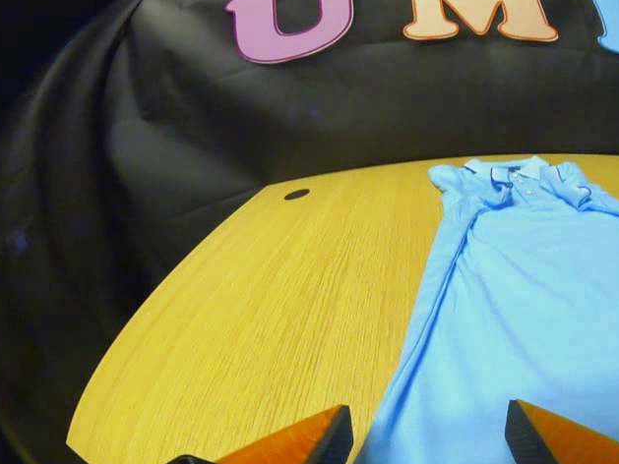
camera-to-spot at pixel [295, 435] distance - 0.105 meters
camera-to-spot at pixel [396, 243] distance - 0.340 meters
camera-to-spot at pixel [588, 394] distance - 0.102 meters
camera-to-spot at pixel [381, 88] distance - 0.592 meters
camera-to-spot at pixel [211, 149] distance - 0.744 meters
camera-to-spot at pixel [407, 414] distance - 0.147 meters
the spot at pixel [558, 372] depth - 0.126 meters
